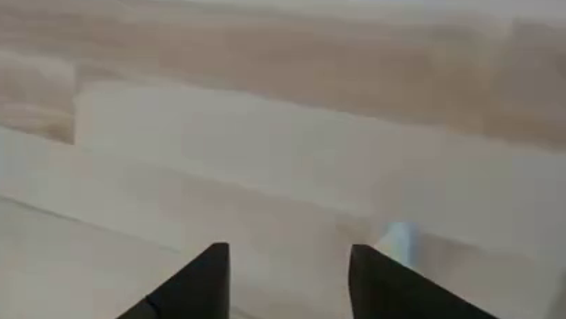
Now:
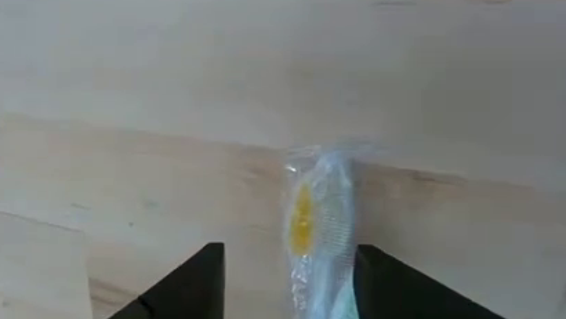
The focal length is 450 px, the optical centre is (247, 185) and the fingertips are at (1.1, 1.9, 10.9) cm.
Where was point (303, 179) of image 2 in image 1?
[382, 239]
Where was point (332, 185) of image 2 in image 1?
[399, 245]
